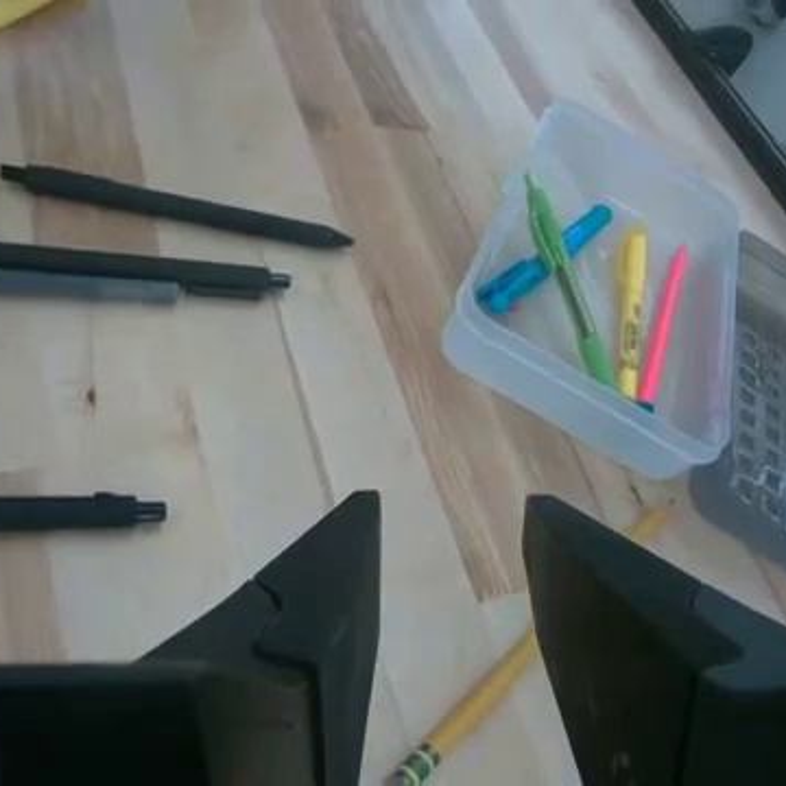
Horizontal alignment with the blue pen requires moving which way, left or right?

right

What's the distance between the gripper's fingertips and the pink marker in cm? Leave out the unit.

30.3

Figure out the three-component gripper-frame offset to the yellow pencil located at (477, 708). Report lengths in cm.

1.9 to the right; 12.5 down; 8.9 forward

